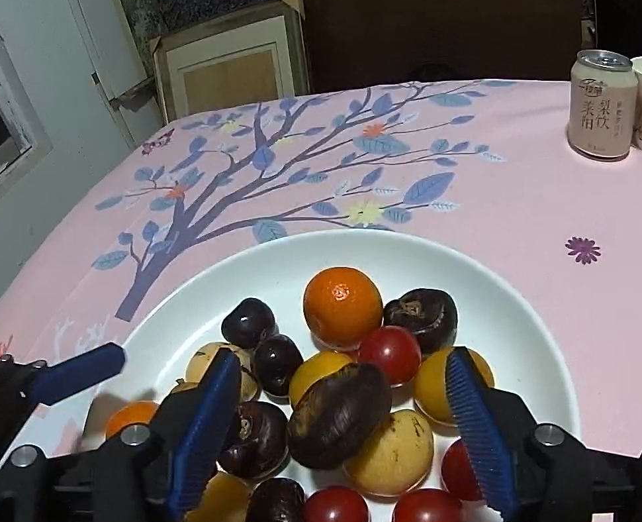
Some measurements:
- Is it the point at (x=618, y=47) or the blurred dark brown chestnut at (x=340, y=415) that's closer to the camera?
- Pretty sure it's the blurred dark brown chestnut at (x=340, y=415).
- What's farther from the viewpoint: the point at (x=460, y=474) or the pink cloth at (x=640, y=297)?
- The pink cloth at (x=640, y=297) is deeper.
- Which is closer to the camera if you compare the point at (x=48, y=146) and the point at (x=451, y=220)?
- Looks like the point at (x=451, y=220).
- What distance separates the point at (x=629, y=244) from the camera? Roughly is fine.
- Its depth is about 9 inches.
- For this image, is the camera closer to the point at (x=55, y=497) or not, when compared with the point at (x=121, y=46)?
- yes
